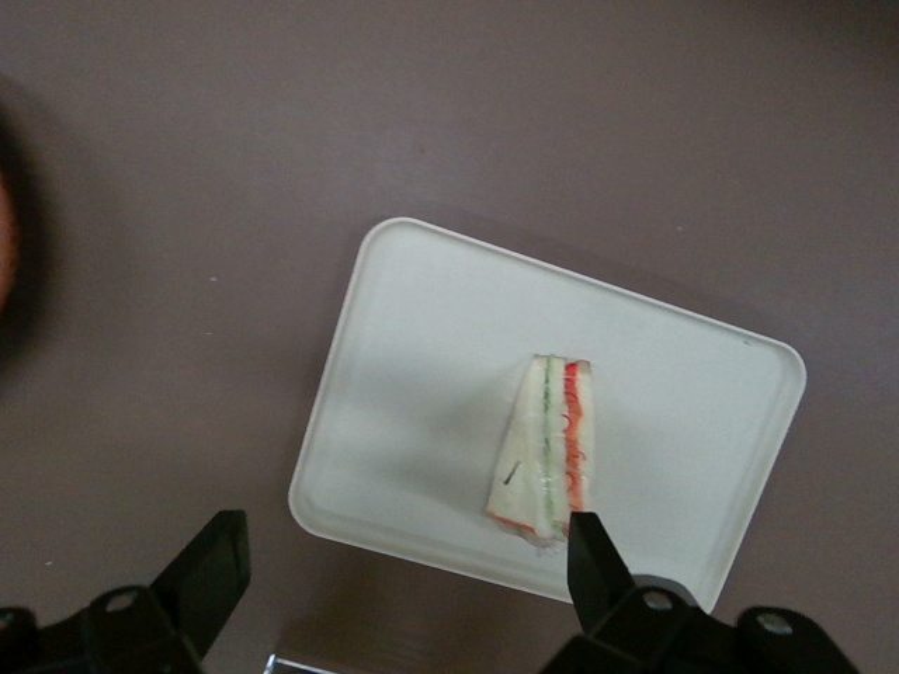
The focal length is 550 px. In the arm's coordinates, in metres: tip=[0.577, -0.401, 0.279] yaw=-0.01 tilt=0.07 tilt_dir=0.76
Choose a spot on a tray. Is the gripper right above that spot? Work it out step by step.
Tray: pixel (409, 365)
Going straight down, the gripper lands at: (418, 369)
Gap right in the image ≈ -0.008 m
Gap up in the image ≈ 0.004 m
Image right, in the arm's axes = (cos(yaw), sin(yaw)) = (cos(-0.01), sin(-0.01)) = (1.000, -0.010)
Image up, in the arm's axes = (-sin(yaw), cos(yaw)) = (0.010, 1.000)
Move = gap right × image right + gap up × image up = -0.008 × (1.000, -0.010) + 0.004 × (0.010, 1.000) = (-0.008, 0.004) m
Target = tip + move = (0.577, -0.401) + (-0.008, 0.004) = (0.569, -0.397) m
Distance to move = √((-0.008)² + 0.004²) = 0.009 m
Lined up (within 0.02 m)? 0.009 < 0.02, so yes
